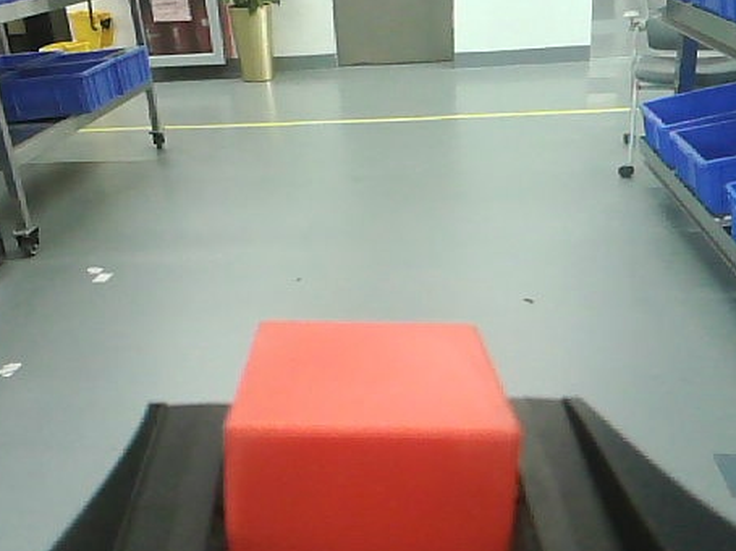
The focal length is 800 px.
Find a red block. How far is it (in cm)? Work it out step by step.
Location: (372, 446)
Edges: (225, 487), (516, 487)
Apparent span = 516 - 225 = 291 px
True span ≈ 3.3 cm
Depth = focal length * true span / apparent span = 800 * 3.3 / 291 = 9.1 cm
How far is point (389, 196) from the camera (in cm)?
318.1
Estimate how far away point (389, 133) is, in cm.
407.7
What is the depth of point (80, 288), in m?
2.621
